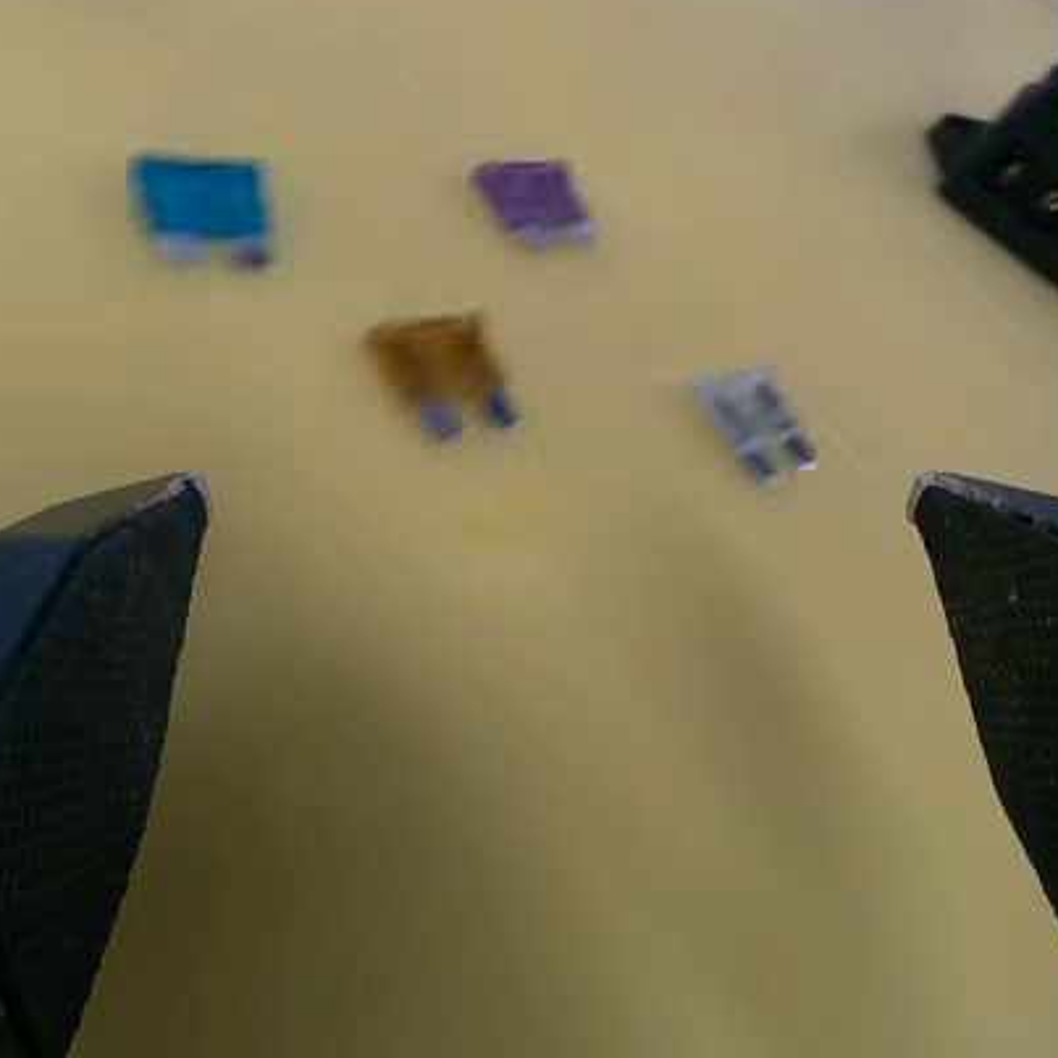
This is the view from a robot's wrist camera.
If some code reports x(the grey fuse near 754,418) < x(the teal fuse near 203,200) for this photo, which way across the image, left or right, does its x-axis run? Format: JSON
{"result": "left"}
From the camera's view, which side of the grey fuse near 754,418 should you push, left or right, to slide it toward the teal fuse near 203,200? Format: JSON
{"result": "right"}
